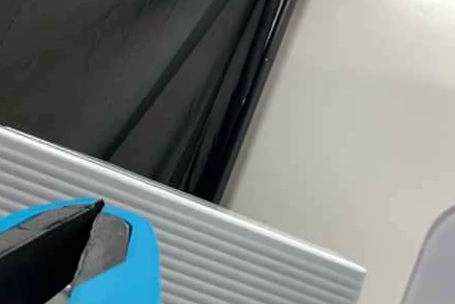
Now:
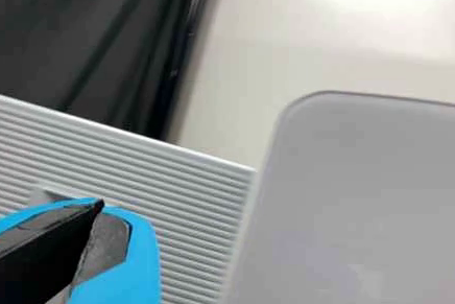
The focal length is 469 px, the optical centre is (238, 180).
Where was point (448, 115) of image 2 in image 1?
out of view
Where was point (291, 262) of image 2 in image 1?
out of view
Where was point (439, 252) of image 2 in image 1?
out of view
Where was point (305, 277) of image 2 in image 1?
out of view
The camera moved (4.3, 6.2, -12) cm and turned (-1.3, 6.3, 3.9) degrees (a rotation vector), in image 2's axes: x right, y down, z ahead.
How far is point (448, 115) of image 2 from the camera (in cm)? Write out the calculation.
Same point in image 1: out of view, so can't triangulate
Estimated depth ~ 31.3 cm
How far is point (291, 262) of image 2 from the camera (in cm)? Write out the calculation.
Same point in image 1: out of view, so can't triangulate
Estimated depth ~ 33.3 cm
